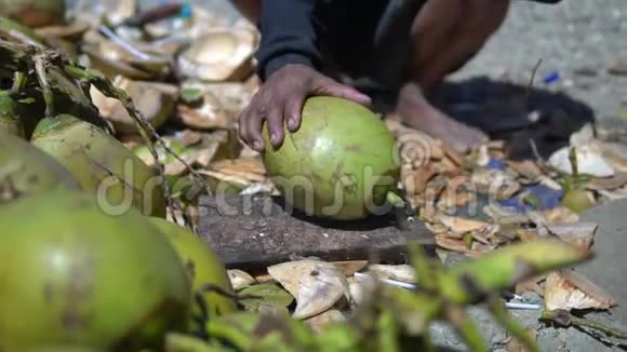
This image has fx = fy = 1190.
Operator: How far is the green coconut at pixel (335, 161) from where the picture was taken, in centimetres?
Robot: about 159.7 centimetres
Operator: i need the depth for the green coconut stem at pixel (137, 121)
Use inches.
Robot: about 62.9 inches
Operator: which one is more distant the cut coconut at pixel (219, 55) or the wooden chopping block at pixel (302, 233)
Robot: the cut coconut
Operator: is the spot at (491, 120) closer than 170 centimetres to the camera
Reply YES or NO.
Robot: NO
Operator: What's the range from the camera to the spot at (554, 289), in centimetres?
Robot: about 163.5 centimetres
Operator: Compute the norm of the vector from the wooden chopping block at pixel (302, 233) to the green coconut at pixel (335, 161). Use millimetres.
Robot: about 134 millimetres
